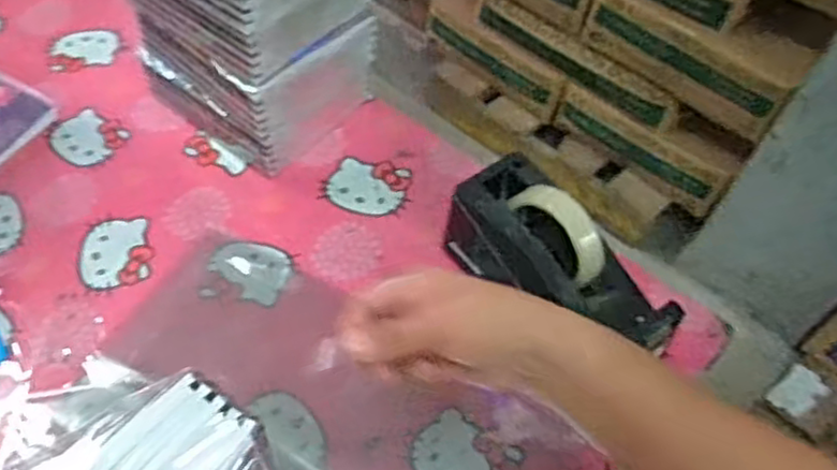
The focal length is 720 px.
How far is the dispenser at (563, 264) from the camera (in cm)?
60.5
